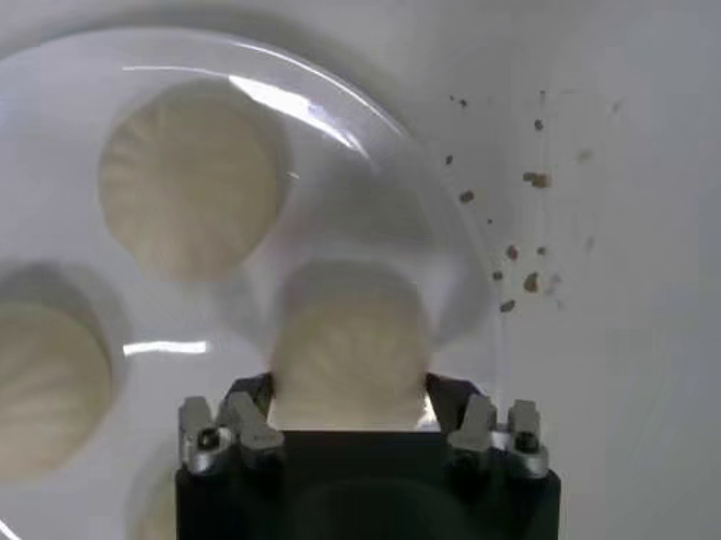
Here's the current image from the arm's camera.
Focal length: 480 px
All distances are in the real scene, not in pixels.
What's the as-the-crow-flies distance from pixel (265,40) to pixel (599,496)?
~30.9 cm
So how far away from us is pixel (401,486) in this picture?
~13.7 cm
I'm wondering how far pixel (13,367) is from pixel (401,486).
~16.9 cm
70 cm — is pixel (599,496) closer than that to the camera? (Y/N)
Y
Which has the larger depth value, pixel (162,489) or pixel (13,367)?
Pixel (162,489)
